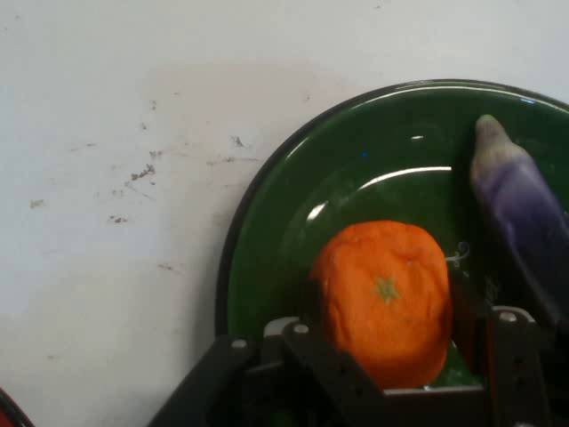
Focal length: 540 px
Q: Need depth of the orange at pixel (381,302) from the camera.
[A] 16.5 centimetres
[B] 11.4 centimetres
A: A
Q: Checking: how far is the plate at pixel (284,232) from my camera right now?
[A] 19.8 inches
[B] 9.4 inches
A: B
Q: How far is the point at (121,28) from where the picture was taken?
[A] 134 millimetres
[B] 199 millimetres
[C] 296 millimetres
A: C
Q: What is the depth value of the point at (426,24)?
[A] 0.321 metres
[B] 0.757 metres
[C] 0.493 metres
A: A
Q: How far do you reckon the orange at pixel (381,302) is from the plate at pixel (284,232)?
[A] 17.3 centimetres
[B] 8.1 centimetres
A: B
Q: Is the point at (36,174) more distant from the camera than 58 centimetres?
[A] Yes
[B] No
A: B
